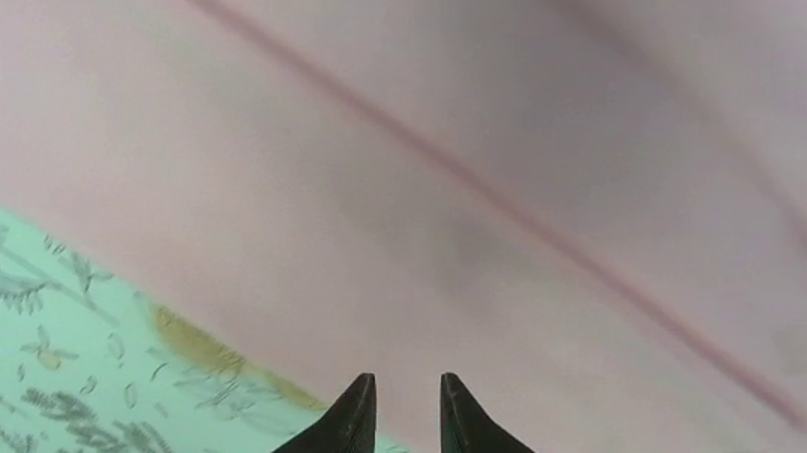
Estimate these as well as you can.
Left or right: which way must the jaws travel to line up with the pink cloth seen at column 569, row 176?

Right

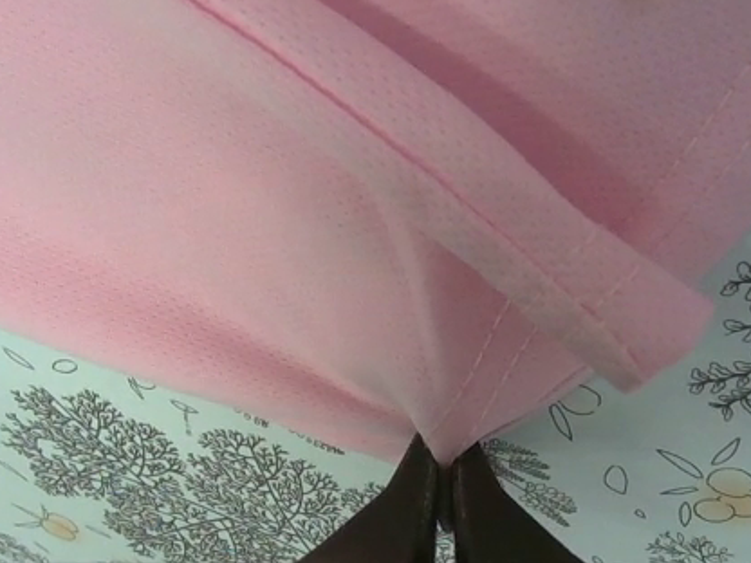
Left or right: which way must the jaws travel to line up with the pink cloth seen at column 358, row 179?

Left

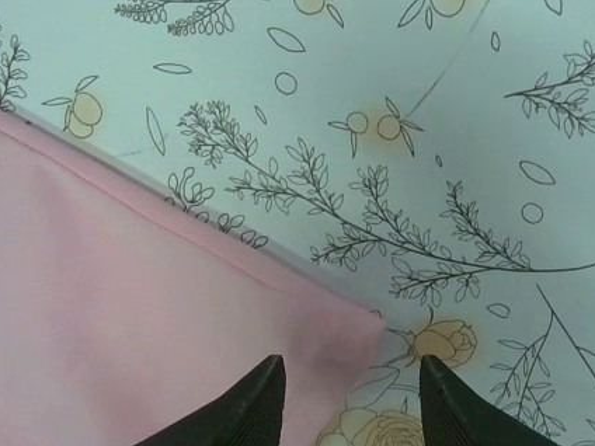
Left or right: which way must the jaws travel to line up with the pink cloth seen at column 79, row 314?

Left

